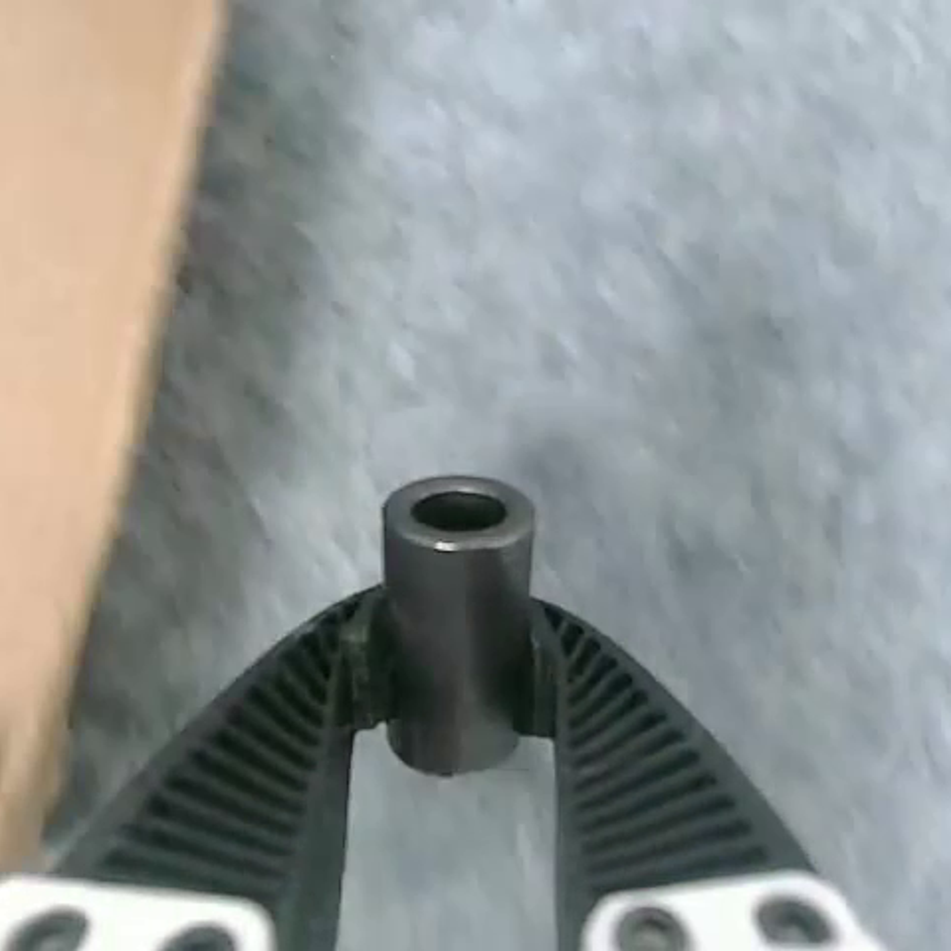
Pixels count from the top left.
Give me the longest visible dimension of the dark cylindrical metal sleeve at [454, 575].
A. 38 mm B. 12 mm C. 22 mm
A.
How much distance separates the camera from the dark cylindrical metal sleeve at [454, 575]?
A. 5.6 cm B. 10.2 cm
B.
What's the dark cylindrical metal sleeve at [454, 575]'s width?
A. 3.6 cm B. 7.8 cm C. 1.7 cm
C.
